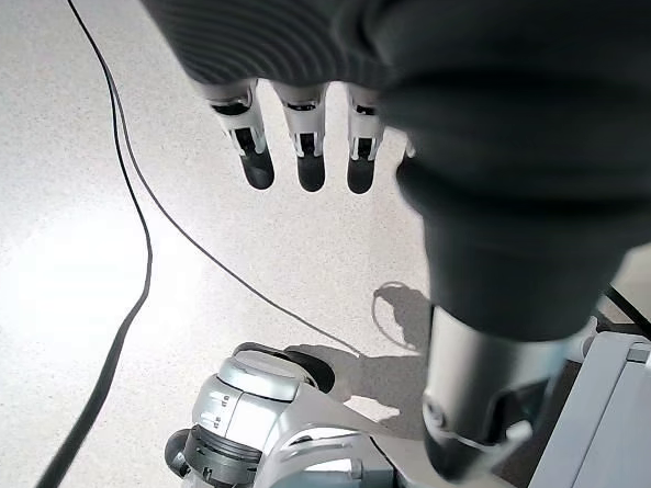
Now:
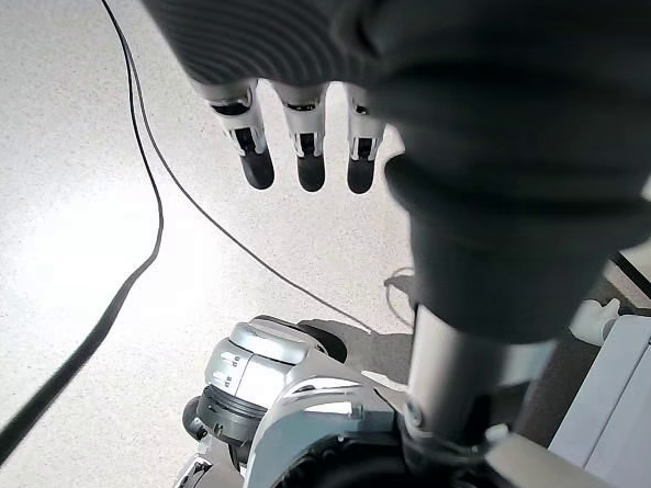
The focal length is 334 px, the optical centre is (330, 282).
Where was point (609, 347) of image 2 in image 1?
[589, 364]
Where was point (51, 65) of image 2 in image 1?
[31, 94]
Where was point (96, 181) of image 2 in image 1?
[76, 209]
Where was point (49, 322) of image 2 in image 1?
[24, 357]
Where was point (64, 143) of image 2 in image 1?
[43, 171]
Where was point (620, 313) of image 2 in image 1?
[598, 329]
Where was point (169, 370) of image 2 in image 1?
[151, 402]
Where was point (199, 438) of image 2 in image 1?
[182, 474]
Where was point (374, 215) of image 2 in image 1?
[359, 239]
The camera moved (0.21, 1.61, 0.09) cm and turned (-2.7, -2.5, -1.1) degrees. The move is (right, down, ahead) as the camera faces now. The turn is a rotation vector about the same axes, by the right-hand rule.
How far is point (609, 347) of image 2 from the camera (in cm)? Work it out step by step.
Match in image 1: (589, 364)
Lens distortion: small
Corrected for the turn = (589, 364) rotated by (2.7, 2.5, 1.1) degrees = (609, 355)
Disparity in y = 355 − 347 = 8 px, too small to triangulate
Depth ≈ 66.5 cm
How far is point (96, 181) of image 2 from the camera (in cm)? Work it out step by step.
Match in image 1: (76, 209)
Lens distortion: small
Corrected for the turn = (76, 209) rotated by (2.7, 2.5, 1.1) degrees = (97, 190)
Disparity in y = 190 − 181 = 9 px, too small to triangulate
Depth ≈ 58.7 cm
